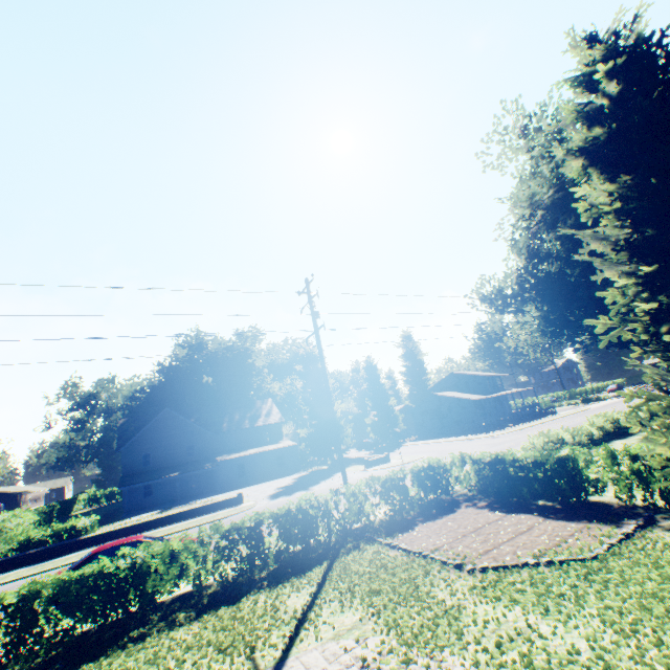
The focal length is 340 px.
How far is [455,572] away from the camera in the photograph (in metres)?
8.62

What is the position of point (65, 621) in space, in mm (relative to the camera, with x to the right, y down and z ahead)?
(-7670, 8146, 9531)

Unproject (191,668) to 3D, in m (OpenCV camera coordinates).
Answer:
(-2.97, 6.89, 6.92)

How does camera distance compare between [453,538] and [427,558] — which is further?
[453,538]

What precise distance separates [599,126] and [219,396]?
5650 cm

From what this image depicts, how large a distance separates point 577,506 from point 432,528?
16.1ft

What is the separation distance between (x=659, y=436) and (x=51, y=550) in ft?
97.9

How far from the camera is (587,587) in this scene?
22.2 feet

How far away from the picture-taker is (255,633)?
7.62 m

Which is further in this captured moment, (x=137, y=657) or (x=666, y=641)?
(x=137, y=657)

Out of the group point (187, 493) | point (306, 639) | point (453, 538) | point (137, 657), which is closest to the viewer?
point (306, 639)

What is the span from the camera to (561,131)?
21172mm

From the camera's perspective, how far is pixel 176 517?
78.7 feet

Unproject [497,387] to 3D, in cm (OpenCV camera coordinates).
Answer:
(3102, 1008, 6384)

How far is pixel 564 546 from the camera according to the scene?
8.75m

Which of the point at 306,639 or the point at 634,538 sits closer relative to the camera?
the point at 306,639

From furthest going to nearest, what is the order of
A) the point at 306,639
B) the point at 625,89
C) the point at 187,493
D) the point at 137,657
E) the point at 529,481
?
the point at 187,493
the point at 529,481
the point at 625,89
the point at 137,657
the point at 306,639

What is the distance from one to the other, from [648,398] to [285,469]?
40.8 meters

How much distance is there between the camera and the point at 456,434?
45.2 metres

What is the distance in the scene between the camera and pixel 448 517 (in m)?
13.0

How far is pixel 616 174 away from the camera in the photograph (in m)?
8.40

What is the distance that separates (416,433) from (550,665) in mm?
49145

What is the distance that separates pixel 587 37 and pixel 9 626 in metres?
20.8
